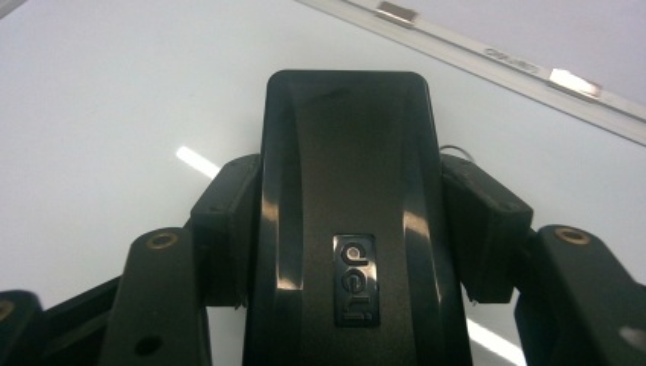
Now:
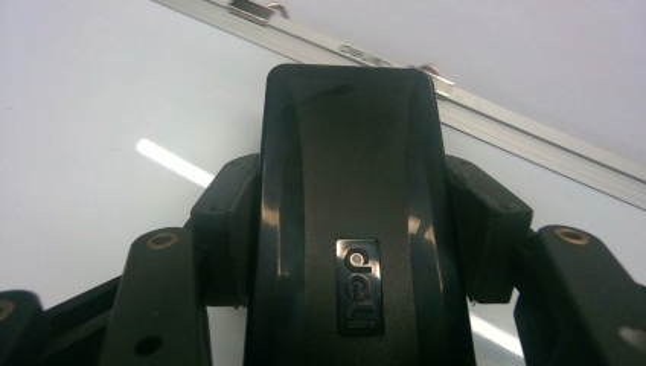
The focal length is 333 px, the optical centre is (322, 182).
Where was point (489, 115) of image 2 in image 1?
[641, 119]
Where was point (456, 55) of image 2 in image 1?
[588, 62]
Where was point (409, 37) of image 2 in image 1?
[538, 43]
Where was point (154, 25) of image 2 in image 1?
[305, 25]
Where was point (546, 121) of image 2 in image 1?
out of view
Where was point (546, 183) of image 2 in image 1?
out of view
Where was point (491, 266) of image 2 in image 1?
on the gripper
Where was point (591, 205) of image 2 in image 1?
out of view
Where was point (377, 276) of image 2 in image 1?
moved
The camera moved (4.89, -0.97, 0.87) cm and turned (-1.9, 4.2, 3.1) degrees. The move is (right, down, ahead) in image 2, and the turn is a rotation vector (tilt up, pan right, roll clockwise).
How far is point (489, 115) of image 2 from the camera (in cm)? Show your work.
Same point in image 1: (641, 119)
Lens distortion: small
With the camera's turn undone = (641, 119) rotated by (1.9, -4.2, -3.1) degrees = (595, 96)
Disparity in x = 595 − 489 = 106 px
Pixels from centre = 595 − 322 = 273 px
Depth = (focal length × move right − pixels from centre × move ahead) / disparity = (333 × 4.89 − 273 × 0.87) / 106 = (1628.37 − 237.51) / 106 = 1390.86 / 106 = 13.1 cm
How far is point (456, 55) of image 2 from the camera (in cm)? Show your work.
Same point in image 1: (588, 62)
Lens distortion: small
With the camera's turn undone = (588, 62) rotated by (1.9, -4.2, -3.1) degrees = (546, 43)
Disparity in x = 546 − 456 = 90 px
Pixels from centre = 546 − 322 = 224 px
Depth = (focal length × move right − pixels from centre × move ahead) / disparity = (333 × 4.89 − 224 × 0.87) / 90 = (1628.37 − 194.88) / 90 = 1433.49 / 90 = 15.9 cm
